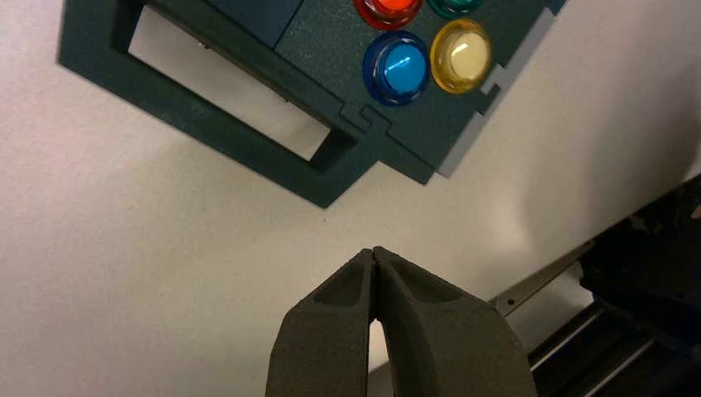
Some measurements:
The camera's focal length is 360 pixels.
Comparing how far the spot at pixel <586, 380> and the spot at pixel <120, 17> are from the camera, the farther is the spot at pixel <586, 380>.
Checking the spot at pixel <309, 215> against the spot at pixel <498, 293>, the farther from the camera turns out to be the spot at pixel <498, 293>.
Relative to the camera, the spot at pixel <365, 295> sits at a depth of 9.5 cm.
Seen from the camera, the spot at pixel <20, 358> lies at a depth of 23.5 cm.
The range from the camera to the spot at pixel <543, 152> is 32.5 cm.
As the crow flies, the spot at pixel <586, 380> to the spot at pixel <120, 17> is 47.0 cm.
